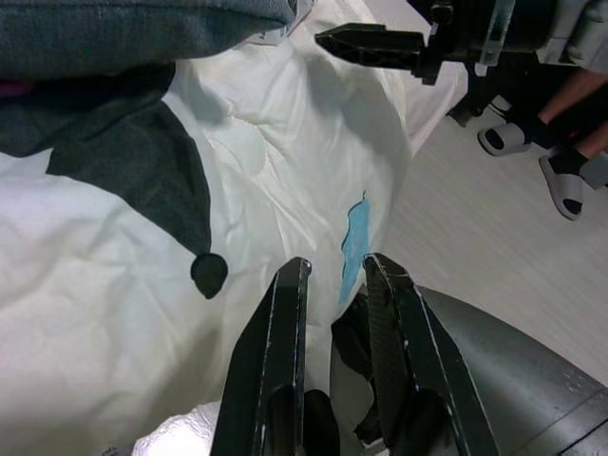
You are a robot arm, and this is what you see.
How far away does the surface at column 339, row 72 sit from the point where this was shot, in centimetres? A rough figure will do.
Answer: approx. 31 centimetres
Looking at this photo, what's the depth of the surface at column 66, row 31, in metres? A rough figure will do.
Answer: approx. 0.14 metres
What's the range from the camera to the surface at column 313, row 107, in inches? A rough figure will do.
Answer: approx. 11 inches
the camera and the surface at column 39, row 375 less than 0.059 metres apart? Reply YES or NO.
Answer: NO
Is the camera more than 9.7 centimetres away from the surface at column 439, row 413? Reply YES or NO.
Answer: NO
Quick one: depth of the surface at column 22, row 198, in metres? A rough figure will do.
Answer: approx. 0.14 metres
